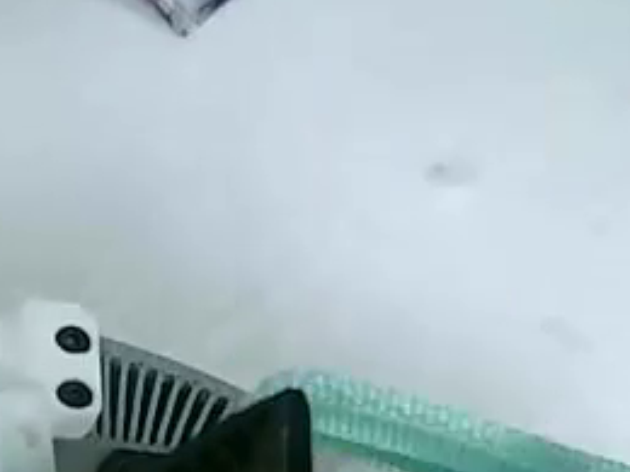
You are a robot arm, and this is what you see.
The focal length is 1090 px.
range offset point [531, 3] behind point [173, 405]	37.0 centimeters
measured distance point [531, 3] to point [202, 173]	21.5 centimeters
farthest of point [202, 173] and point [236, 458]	point [202, 173]
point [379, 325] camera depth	43.3 centimeters
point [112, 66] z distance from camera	49.9 centimeters
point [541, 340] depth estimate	44.0 centimeters
